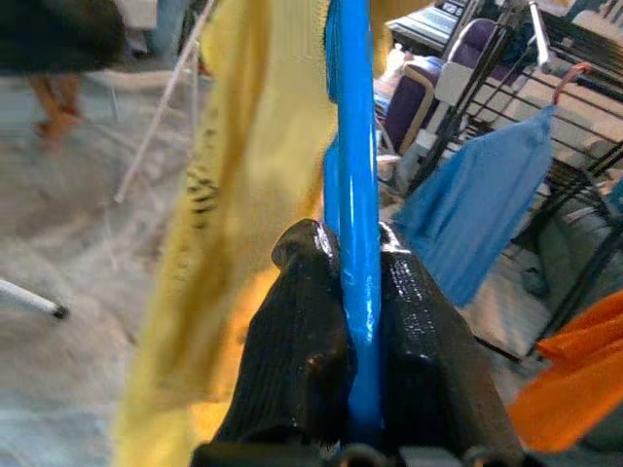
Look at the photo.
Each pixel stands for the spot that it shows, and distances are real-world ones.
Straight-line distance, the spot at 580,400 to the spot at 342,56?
Straight line: 85.1 cm.

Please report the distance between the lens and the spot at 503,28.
It's 113.7 cm away.

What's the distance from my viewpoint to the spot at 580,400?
Maybe 69.9 cm.

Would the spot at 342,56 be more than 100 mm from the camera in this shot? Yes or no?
no

